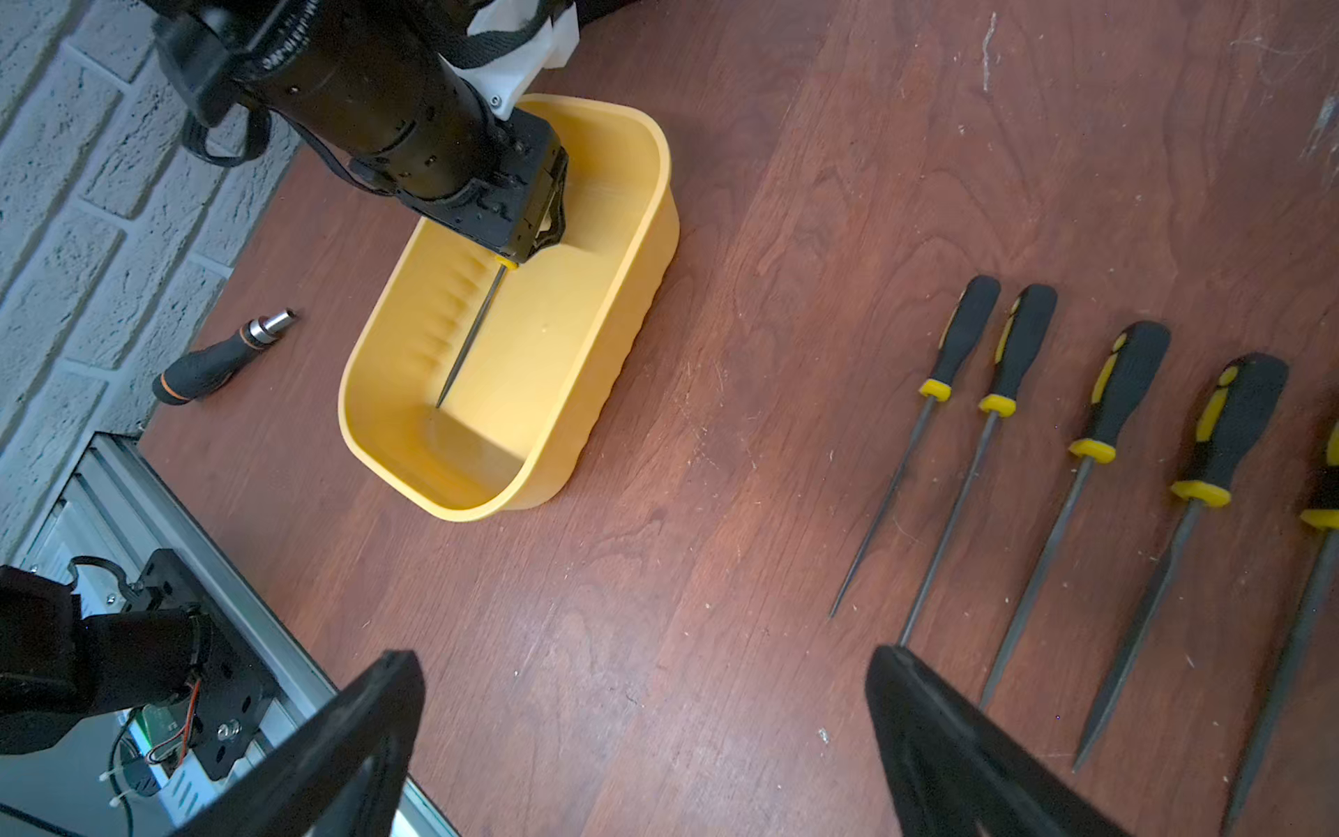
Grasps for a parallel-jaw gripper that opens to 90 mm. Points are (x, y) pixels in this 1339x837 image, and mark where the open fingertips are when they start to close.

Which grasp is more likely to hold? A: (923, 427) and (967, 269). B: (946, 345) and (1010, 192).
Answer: A

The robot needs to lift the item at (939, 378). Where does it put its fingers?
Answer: [[921, 428], [988, 269]]

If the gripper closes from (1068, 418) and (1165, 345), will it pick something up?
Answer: No

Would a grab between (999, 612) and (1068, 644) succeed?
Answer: No

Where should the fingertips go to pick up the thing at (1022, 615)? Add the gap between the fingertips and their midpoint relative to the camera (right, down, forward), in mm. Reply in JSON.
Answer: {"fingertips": [[1051, 391], [1143, 456]], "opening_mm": 41, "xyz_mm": [205, 5, 214]}

